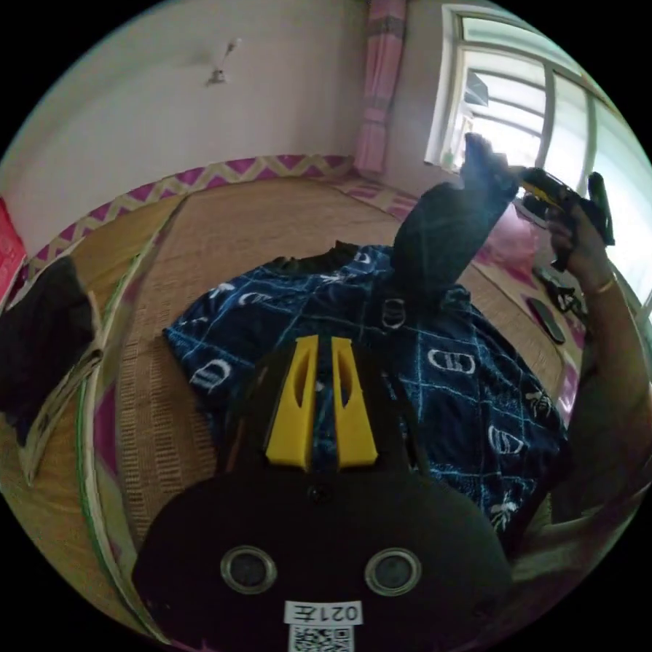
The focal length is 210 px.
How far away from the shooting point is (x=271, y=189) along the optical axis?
124.1 centimetres

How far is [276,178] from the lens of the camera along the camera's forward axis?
1573mm

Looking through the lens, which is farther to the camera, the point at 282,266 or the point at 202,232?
the point at 202,232

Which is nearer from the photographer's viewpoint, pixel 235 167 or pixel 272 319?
pixel 272 319

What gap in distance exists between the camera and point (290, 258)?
1.936 ft

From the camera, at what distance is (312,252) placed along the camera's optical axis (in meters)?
0.619

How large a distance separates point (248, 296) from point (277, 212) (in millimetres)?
654

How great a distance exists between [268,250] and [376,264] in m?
0.335

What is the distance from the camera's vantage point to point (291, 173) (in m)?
1.689

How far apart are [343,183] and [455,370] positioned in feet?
5.779

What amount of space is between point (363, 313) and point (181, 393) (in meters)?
0.374

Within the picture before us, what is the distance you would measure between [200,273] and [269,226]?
1.207 feet

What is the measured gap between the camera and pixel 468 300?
1.537ft

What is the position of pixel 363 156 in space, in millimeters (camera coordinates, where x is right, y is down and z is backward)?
(341, -1613, -1570)

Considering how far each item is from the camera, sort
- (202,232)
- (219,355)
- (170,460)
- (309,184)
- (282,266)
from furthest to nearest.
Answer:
(309,184)
(202,232)
(282,266)
(219,355)
(170,460)

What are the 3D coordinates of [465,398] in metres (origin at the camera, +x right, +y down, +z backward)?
(0.246, 0.125, -0.297)

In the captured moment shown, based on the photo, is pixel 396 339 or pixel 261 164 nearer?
pixel 396 339

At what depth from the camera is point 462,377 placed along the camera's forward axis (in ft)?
1.061

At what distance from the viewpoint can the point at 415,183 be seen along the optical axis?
1.430 meters

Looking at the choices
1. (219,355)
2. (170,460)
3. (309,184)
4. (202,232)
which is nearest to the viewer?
(170,460)

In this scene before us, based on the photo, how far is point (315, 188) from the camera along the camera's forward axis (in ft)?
4.266

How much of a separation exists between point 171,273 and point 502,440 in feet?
2.952

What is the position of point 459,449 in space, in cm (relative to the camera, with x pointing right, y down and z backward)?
(20.9, 19.0, -24.5)
